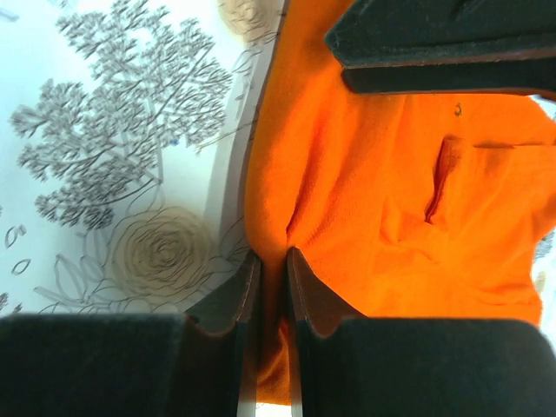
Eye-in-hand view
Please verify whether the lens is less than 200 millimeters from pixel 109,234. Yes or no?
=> yes
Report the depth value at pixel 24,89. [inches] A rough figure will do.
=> approximately 4 inches
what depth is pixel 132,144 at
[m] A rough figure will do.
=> approximately 0.12 meters
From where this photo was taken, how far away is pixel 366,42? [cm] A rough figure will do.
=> approximately 10 centimeters
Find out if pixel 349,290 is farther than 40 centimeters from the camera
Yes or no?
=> no
